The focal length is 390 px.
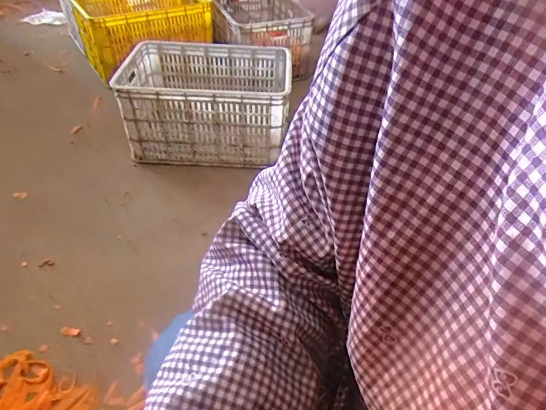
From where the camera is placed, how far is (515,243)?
0.464 feet

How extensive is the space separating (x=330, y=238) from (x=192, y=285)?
0.742m

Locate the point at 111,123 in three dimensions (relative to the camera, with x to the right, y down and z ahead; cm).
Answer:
(-50.2, -25.4, 121.8)

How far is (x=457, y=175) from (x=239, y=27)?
1.293m

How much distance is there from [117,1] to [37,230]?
741 mm

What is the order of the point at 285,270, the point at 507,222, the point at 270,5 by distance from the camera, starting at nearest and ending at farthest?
the point at 507,222 < the point at 285,270 < the point at 270,5

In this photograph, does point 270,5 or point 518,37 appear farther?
point 270,5

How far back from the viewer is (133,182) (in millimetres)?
1118

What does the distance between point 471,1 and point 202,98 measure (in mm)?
924

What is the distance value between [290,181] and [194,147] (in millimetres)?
942

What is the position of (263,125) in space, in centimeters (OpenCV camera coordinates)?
(-2.6, -22.6, 111.3)

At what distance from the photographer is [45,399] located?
2.325ft

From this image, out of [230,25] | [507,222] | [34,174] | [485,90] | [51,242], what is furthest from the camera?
[230,25]

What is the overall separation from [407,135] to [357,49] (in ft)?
0.157

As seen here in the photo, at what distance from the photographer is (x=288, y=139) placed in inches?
11.78

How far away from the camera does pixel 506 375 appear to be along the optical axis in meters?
0.149

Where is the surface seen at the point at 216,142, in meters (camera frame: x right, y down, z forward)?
(-0.168, -0.187, 1.174)

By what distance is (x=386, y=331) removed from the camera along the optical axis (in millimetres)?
220

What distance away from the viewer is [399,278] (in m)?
0.208

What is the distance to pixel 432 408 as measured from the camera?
196mm

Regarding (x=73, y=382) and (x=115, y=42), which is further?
(x=115, y=42)

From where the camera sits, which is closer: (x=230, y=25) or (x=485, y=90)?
(x=485, y=90)

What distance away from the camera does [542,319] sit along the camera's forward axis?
140mm
